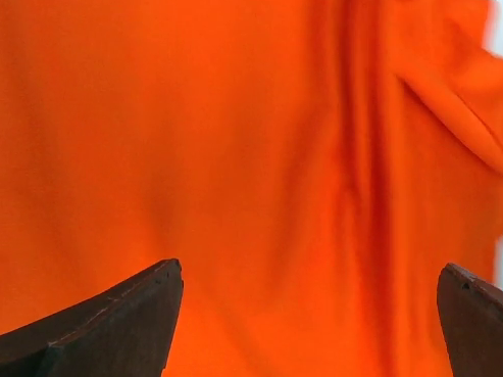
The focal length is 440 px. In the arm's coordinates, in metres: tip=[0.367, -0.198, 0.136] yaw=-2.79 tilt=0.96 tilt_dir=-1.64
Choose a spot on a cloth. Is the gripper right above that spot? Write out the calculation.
Cloth: at (266, 126)
Where the gripper would land: (200, 247)
Gap right in the image: about 0.039 m
Gap up in the image: about 0.071 m
Image right, in the arm's axes = (cos(yaw), sin(yaw)) = (cos(-2.79), sin(-2.79)) = (-0.939, -0.344)
Image up, in the arm's axes = (-sin(yaw), cos(yaw)) = (0.344, -0.939)
Move = gap right * image right + gap up * image up = 0.039 * (-0.939, -0.344) + 0.071 * (0.344, -0.939) = (-0.012, -0.080) m
Goal = tip + move = (0.367, -0.198) + (-0.012, -0.080) = (0.355, -0.278) m
Length of the move = sqrt((-0.012)^2 + (-0.080)^2) = 0.081 m
Lined up (within 0.02 m)? 0.081 >= 0.02, so no
